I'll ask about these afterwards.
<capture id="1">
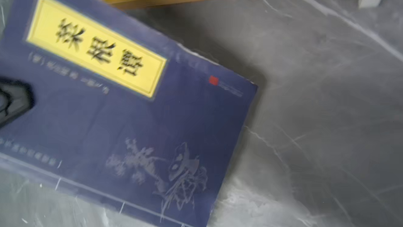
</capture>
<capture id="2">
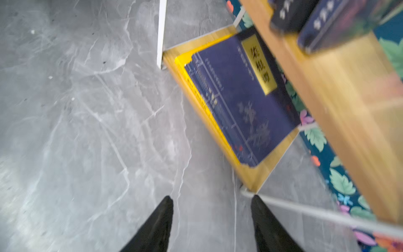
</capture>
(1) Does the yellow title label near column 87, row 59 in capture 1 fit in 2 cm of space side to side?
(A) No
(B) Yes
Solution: A
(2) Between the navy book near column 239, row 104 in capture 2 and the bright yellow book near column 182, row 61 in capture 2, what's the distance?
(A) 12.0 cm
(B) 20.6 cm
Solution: A
